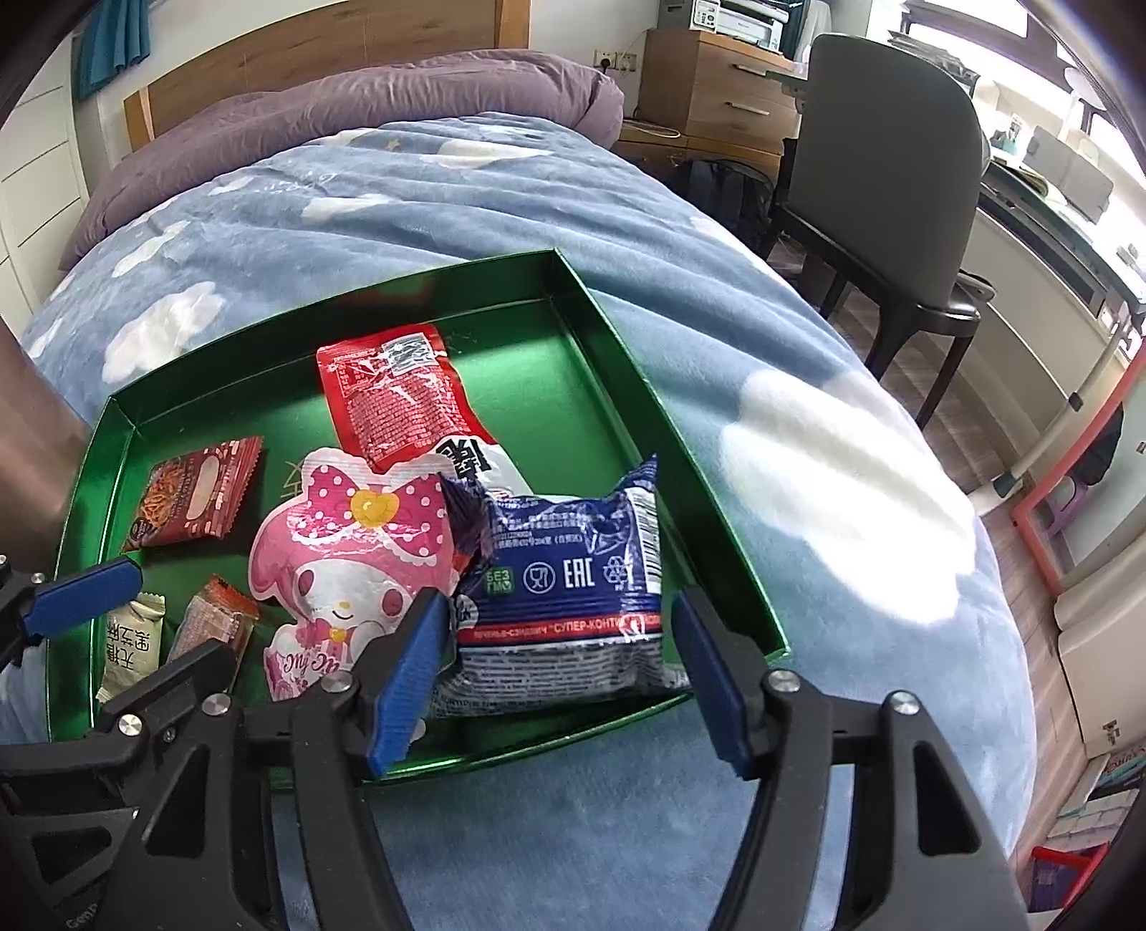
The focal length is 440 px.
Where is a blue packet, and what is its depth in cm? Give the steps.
Location: (574, 588)
Edge pixels: (454, 598), (660, 576)
Apparent span = √((660 − 454)² + (598 − 576)²) = 207 px
Physical span ≈ 5.5 cm
Depth = focal length × physical span / apparent span = 440 × 5.5 / 207 = 11.7 cm
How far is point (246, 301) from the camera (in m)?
0.247
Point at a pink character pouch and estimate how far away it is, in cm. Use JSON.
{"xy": [352, 559], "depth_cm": 14.0}
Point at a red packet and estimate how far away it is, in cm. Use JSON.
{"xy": [402, 402], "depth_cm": 18.3}
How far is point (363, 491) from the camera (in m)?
0.159
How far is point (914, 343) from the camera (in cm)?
123.6
